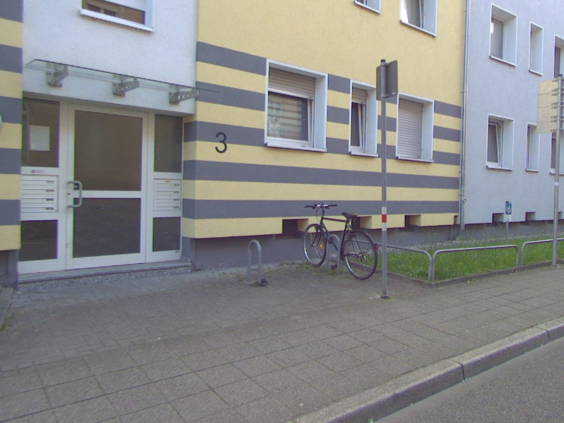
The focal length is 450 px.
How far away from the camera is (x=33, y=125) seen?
19.6ft

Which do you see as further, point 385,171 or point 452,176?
point 452,176

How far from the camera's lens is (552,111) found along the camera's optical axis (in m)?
8.09

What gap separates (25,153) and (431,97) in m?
7.71

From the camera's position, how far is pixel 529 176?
12.1m

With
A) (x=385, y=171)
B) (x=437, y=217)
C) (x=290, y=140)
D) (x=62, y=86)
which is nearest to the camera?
(x=62, y=86)

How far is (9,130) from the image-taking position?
5.45 metres

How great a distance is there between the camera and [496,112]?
11.2 m

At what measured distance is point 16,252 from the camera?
587 cm

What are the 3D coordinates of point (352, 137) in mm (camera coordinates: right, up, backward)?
(1333, 1353, -8386)

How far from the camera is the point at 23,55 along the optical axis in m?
5.47

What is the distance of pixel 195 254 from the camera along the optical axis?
6.92 meters

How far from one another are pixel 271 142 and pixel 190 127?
50.2 inches

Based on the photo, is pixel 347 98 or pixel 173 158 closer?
pixel 173 158

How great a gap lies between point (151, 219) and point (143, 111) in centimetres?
150

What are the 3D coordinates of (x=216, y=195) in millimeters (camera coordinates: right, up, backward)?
(-964, 238, -6931)

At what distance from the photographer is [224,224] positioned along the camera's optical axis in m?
7.03

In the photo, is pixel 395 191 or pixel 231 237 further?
pixel 395 191

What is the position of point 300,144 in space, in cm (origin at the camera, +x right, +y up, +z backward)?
(35, 116, -815)

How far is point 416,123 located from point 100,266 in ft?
23.1

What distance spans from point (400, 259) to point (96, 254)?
4604 mm

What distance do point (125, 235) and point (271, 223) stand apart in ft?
7.22

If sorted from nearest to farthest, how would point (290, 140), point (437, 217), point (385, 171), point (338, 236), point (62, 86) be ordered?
1. point (62, 86)
2. point (338, 236)
3. point (290, 140)
4. point (385, 171)
5. point (437, 217)
